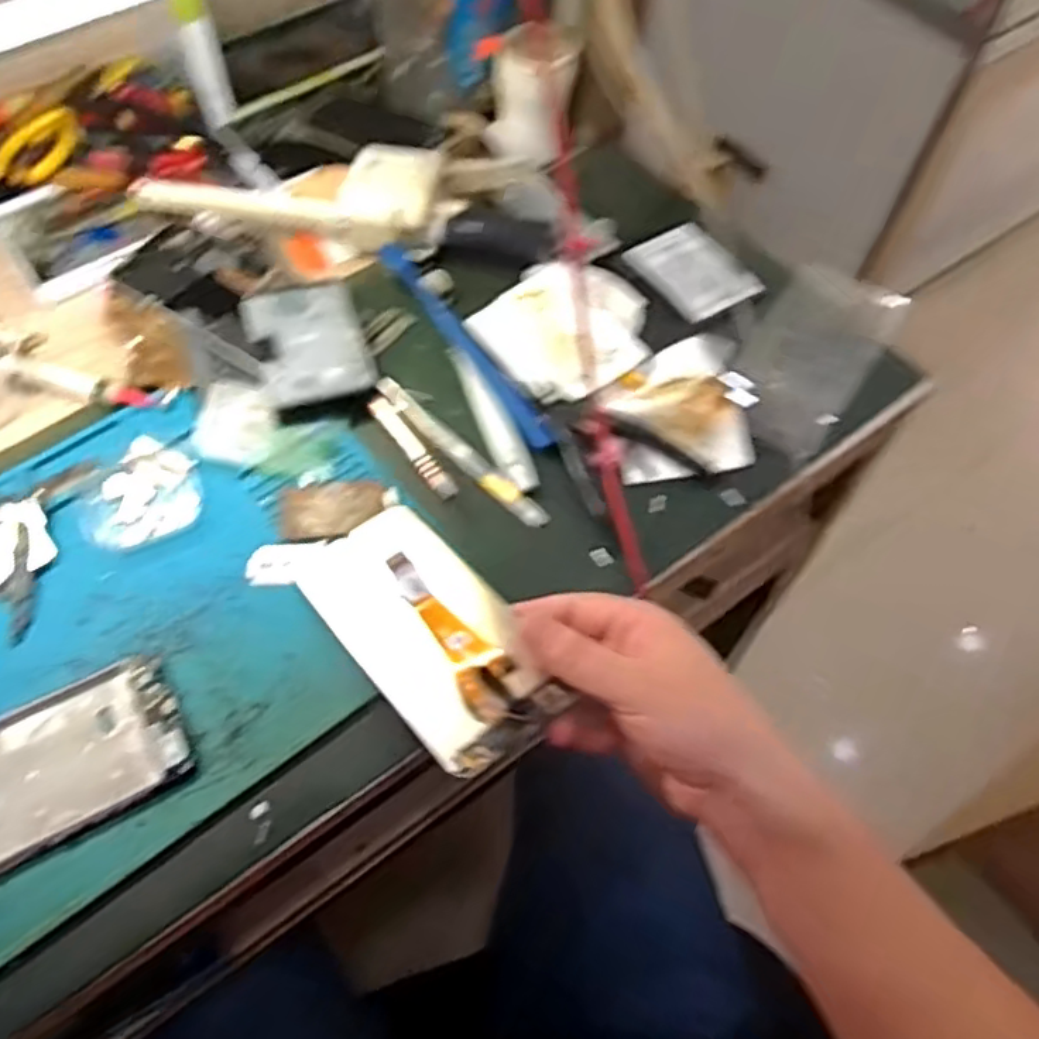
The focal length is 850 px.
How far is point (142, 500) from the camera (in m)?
0.489
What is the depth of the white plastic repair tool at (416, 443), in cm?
51.0
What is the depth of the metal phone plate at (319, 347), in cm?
53.8
